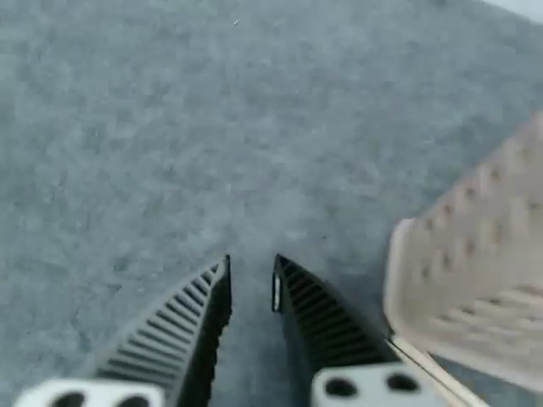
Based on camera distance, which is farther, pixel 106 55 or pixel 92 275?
pixel 106 55

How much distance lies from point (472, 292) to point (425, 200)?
90mm

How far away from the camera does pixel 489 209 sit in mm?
129

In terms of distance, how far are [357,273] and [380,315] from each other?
2.2 centimetres

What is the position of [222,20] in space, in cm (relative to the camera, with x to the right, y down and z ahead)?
(-2.9, -11.7, 24.1)

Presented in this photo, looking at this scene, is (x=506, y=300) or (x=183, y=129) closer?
(x=506, y=300)

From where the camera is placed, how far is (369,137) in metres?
0.220

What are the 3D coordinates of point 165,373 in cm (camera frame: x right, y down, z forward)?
(-2.2, 3.4, 7.9)

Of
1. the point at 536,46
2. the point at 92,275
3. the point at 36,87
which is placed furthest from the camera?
the point at 536,46

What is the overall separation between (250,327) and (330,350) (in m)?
0.090

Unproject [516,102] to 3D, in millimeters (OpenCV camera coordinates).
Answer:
(154, -66, 240)

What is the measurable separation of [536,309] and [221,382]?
11.8 cm

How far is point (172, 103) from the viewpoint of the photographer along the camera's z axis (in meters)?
0.211

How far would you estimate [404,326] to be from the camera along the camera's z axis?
0.172m

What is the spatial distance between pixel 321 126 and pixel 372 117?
32mm

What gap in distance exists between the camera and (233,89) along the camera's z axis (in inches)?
8.69

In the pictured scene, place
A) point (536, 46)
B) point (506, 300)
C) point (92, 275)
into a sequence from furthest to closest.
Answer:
point (536, 46), point (92, 275), point (506, 300)

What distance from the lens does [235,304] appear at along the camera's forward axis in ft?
0.566

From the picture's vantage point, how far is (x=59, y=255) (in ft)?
0.561

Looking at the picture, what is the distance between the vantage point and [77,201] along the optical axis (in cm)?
18.2

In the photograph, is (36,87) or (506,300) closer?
(506,300)

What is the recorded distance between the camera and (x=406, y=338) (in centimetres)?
17.3

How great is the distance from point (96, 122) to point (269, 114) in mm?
92
